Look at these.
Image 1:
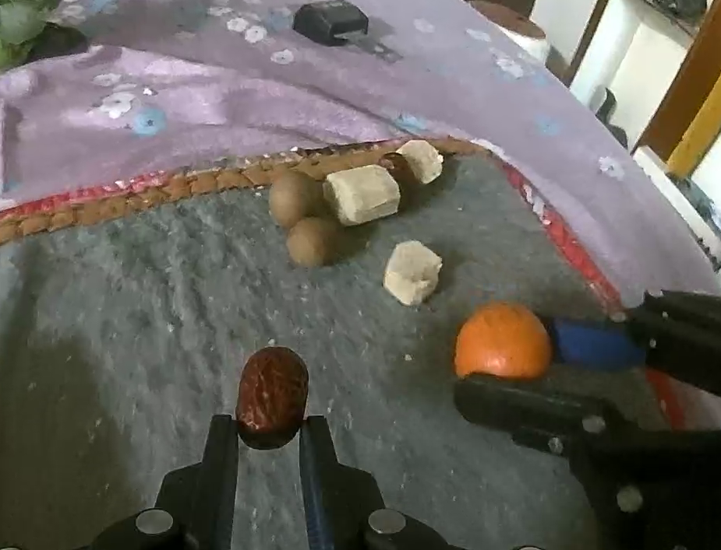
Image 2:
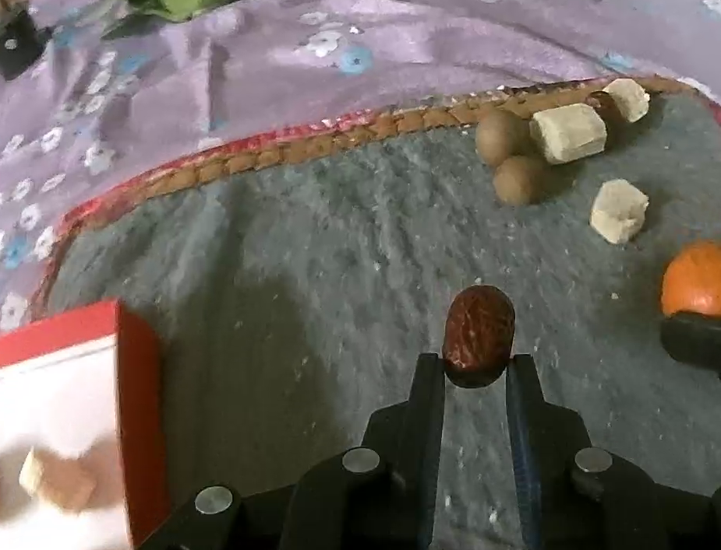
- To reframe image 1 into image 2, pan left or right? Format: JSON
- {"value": "left"}
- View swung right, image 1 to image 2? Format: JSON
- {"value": "no"}
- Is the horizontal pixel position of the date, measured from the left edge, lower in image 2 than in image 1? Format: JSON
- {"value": "no"}
